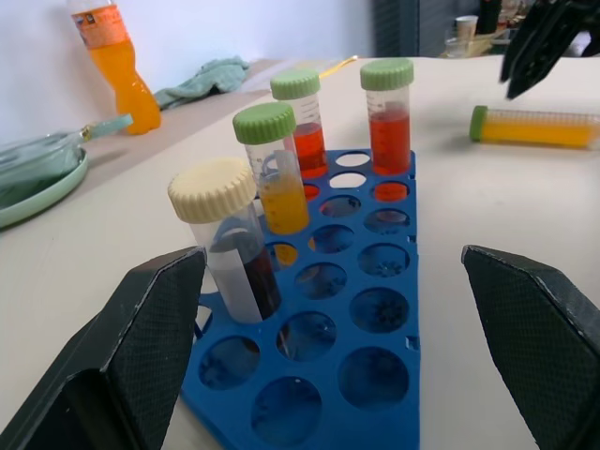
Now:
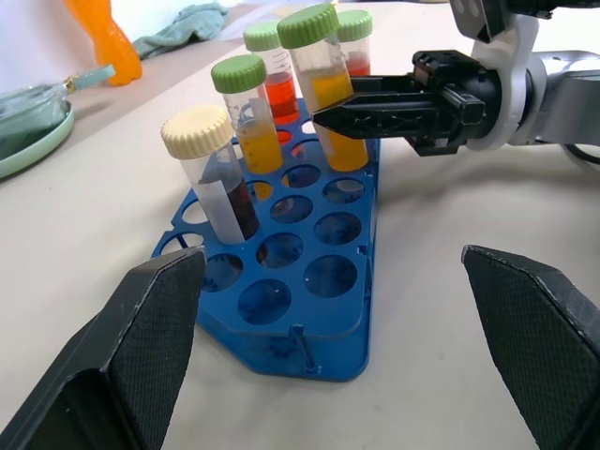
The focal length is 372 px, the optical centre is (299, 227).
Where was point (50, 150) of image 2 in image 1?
[58, 198]
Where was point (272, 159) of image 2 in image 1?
[297, 218]
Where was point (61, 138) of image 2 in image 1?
[72, 185]
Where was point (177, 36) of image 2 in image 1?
[198, 88]
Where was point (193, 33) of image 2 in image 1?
[214, 85]
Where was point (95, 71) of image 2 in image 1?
[112, 120]
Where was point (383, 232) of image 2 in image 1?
[427, 308]
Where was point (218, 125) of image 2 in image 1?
[238, 183]
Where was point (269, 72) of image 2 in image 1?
[298, 122]
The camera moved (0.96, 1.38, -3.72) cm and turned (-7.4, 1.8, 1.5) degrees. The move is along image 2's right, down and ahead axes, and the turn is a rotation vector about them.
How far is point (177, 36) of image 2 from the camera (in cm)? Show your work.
Same point in image 1: (198, 88)
Lens distortion: small
Corrected for the turn = (198, 88) rotated by (7.4, -1.8, -1.5) degrees = (174, 32)
Disparity in y = 32 - 36 = -4 px, too small to triangulate
Estimated depth ~ 68.1 cm
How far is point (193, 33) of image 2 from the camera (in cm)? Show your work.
Same point in image 1: (214, 85)
Lens distortion: small
Corrected for the turn = (214, 85) rotated by (7.4, -1.8, -1.5) degrees = (191, 28)
Disparity in y = 28 - 33 = -5 px, too small to triangulate
Estimated depth ~ 70.1 cm
